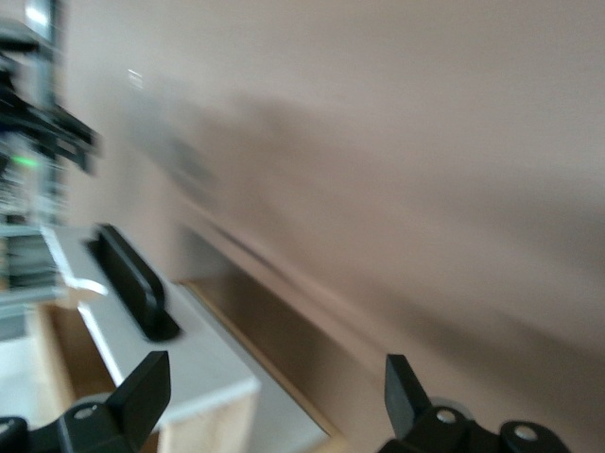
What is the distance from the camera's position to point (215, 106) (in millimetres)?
488

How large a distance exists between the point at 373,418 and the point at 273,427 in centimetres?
9.5

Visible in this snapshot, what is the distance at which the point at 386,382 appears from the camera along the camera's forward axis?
0.147 m

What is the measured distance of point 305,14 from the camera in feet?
1.152

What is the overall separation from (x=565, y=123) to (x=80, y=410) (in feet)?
0.855

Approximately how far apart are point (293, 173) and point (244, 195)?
0.308 ft

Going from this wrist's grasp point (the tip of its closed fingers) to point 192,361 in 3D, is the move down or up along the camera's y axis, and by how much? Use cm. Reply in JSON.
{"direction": "down", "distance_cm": 3.3}

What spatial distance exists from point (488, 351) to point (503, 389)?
2.5cm

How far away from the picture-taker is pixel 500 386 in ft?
0.785

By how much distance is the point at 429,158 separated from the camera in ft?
0.874

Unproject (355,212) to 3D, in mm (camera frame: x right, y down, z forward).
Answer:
(45, -13, 320)

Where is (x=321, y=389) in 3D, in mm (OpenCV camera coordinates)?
(17, 162, 366)

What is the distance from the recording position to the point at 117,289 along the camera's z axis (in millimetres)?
321

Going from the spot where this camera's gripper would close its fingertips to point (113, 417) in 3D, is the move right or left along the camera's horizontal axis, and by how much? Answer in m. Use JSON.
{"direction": "left", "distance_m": 0.048}

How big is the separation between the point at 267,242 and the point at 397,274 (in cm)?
17.2

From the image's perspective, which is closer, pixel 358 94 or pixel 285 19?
pixel 358 94

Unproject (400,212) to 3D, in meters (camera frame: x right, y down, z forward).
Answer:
(0.075, -0.012, 0.288)

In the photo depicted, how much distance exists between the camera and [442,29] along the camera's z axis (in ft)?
0.830

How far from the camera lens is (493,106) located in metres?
0.231

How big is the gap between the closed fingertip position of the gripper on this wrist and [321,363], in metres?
0.216

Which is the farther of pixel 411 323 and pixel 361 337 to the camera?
pixel 361 337

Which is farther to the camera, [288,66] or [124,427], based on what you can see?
[288,66]

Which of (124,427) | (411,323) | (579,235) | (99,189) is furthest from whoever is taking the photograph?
(99,189)

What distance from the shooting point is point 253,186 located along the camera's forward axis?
433mm

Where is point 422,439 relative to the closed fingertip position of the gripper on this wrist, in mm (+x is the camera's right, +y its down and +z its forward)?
(41, -5, -69)

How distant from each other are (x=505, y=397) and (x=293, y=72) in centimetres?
33.3

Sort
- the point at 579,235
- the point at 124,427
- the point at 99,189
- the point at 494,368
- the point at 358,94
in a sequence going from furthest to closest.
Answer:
the point at 99,189
the point at 358,94
the point at 494,368
the point at 579,235
the point at 124,427
